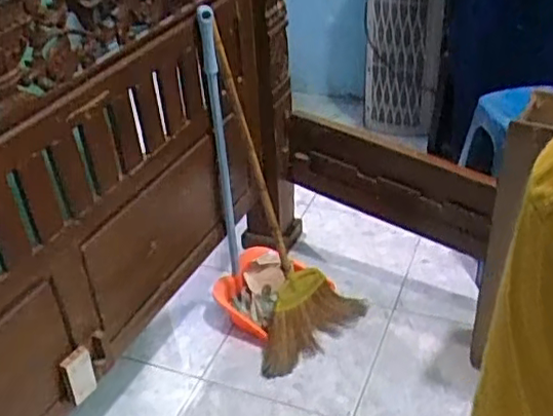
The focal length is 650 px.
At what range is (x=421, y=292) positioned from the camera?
185.0cm

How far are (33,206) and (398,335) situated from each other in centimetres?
102.1

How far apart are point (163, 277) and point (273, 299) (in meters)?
0.328

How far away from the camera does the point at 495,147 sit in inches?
70.56

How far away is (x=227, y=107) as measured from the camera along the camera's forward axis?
160.6cm

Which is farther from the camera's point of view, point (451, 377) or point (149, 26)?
point (451, 377)

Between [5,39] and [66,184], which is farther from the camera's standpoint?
[66,184]

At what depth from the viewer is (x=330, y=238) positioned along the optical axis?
2.081 m

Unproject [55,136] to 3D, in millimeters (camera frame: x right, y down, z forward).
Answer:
(-381, -124, 1127)

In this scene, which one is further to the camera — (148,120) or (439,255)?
(439,255)

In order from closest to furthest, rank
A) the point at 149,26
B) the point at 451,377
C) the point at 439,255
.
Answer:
the point at 149,26, the point at 451,377, the point at 439,255

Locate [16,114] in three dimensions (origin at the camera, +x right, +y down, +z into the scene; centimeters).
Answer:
(-41.7, -15.0, 104.9)

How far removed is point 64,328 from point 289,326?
0.650 meters

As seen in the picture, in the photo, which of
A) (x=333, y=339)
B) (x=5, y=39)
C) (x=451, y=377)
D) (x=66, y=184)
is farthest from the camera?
(x=333, y=339)

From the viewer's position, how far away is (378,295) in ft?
6.104

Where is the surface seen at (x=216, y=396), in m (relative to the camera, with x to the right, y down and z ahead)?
(-0.147, 0.468, 1.619)

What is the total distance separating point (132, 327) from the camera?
4.762 feet

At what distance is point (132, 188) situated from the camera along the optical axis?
1390 millimetres

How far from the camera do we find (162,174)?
1457 mm

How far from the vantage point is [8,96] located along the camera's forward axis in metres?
1.027

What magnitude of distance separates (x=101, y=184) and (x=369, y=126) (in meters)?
1.544

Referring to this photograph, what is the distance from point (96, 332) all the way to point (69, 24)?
609mm

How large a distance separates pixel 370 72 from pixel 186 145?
118.4cm
